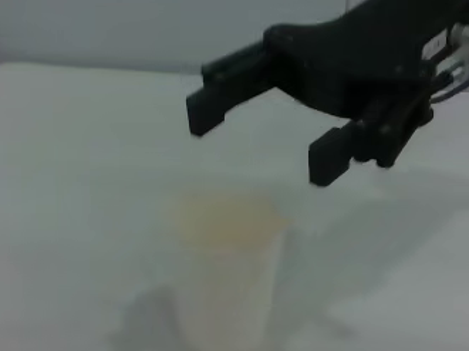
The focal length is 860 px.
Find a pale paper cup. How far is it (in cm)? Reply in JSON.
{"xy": [223, 277], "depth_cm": 46.1}
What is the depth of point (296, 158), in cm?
75.3
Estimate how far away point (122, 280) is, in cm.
57.5
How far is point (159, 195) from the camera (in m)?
0.684
